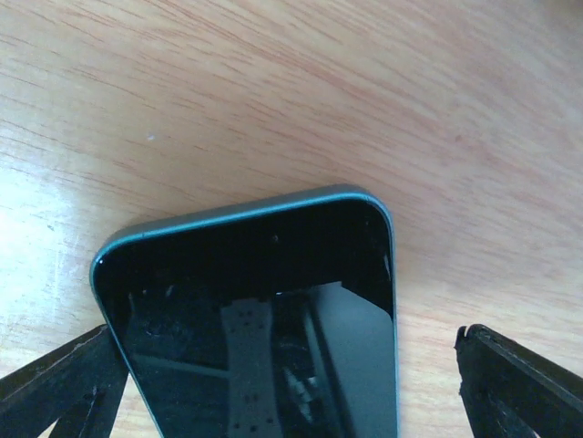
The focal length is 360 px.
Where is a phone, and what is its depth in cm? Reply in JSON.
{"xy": [264, 292], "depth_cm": 8.9}
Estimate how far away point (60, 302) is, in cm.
9.0
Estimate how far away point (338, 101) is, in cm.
8.3
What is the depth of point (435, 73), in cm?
8.5
